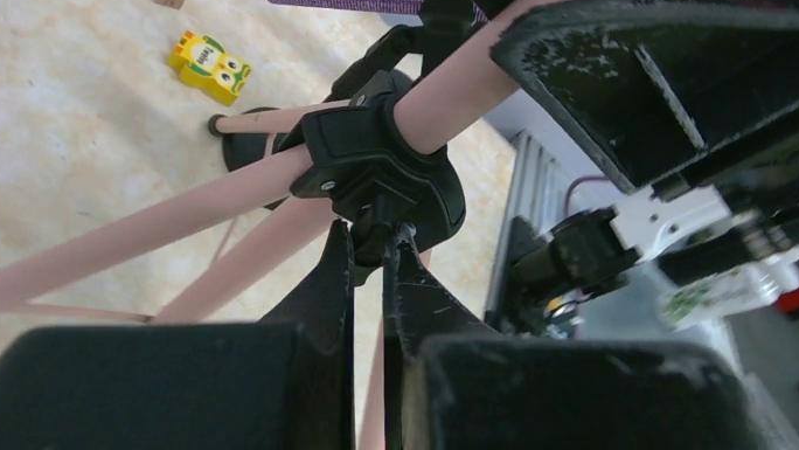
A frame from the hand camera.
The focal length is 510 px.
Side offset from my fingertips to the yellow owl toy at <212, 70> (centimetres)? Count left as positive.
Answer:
15.0
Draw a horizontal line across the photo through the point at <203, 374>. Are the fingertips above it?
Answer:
yes
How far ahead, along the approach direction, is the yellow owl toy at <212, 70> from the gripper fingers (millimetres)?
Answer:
289
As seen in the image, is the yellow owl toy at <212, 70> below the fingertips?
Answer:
no
